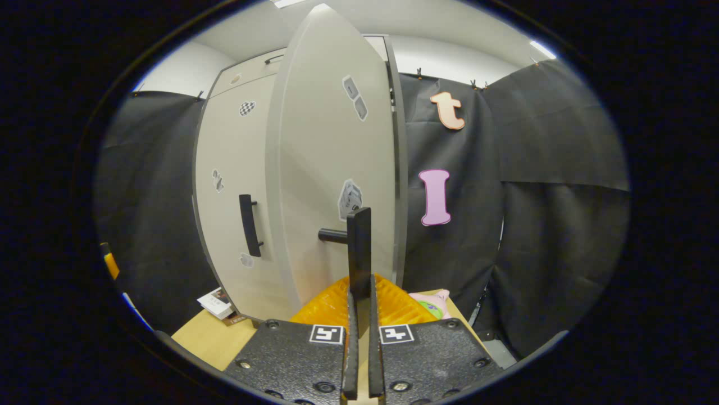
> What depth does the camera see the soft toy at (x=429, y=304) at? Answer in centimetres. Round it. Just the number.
58
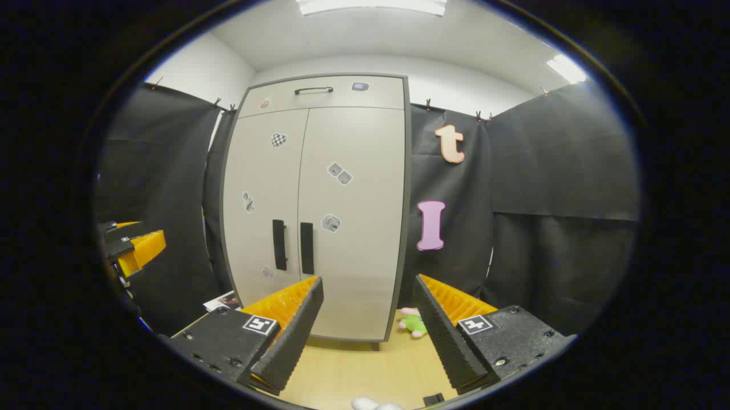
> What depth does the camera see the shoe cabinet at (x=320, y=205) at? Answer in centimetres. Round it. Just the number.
43
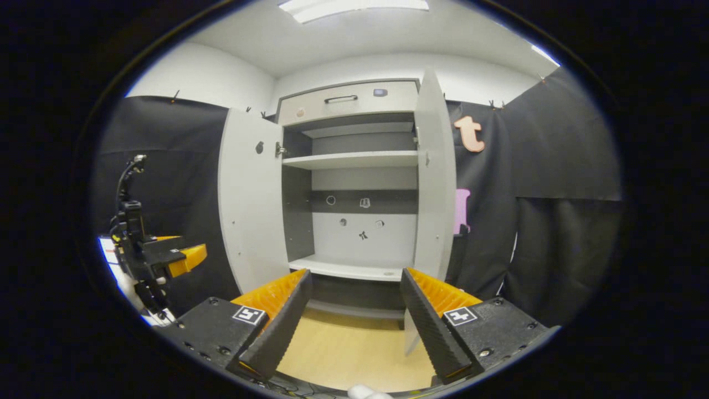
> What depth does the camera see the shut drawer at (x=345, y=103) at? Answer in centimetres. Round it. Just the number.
51
